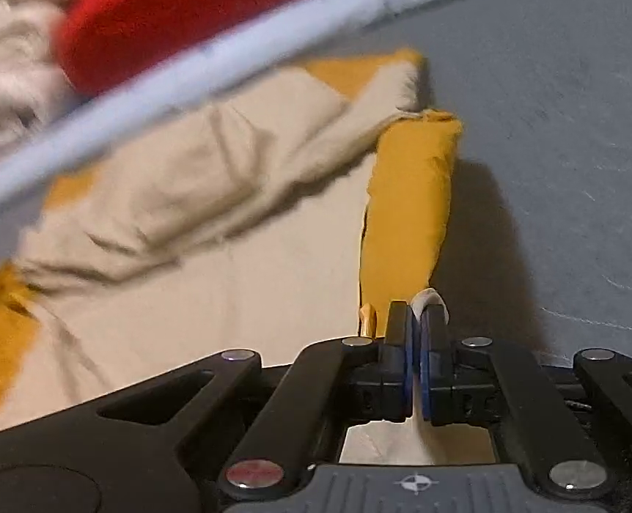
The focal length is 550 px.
the spot at (x=433, y=363) depth - 10.1 centimetres
depth reading for the spot at (x=251, y=8) - 97.0 centimetres
viewer distance to the spot at (x=298, y=269) - 45.6 centimetres
the spot at (x=281, y=185) distance from the spot at (x=298, y=269) - 11.0 centimetres
the spot at (x=367, y=383) z distance from camera - 9.7 centimetres
z offset the spot at (x=565, y=121) from the spot at (x=542, y=380) - 37.9 centimetres
